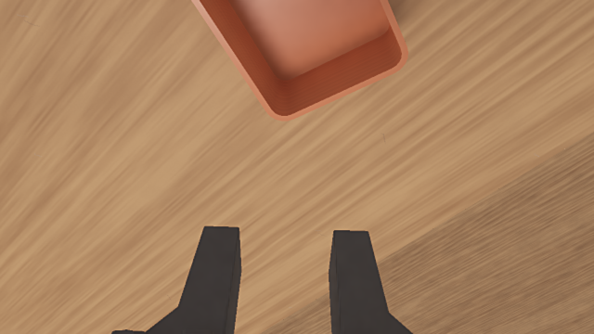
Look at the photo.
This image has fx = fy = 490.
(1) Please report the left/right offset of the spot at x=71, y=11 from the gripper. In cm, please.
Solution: Around 11.8 centimetres left.
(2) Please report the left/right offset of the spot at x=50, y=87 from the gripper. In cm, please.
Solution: Around 14.4 centimetres left.
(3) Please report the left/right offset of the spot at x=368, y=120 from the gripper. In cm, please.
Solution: Around 4.6 centimetres right.
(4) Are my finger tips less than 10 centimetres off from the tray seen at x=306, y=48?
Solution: No
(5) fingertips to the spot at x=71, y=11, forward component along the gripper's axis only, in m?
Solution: About 0.163 metres along the axis.
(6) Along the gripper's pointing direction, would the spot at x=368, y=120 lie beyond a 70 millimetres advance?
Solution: Yes
